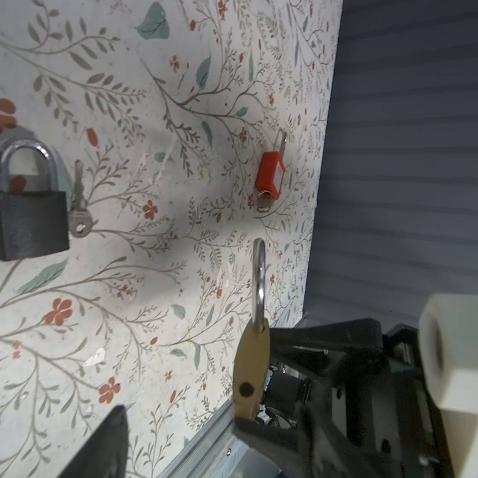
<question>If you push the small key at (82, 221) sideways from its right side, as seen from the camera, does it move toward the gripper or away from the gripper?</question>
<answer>Away from the gripper</answer>
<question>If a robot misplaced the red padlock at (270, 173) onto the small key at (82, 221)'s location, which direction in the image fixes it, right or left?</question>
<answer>Right</answer>
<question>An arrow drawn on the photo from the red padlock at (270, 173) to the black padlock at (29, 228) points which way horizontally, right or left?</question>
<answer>Left</answer>
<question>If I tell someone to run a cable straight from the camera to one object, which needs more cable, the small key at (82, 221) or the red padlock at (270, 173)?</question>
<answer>The red padlock</answer>
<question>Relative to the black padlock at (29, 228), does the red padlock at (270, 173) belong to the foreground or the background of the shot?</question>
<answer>The background</answer>
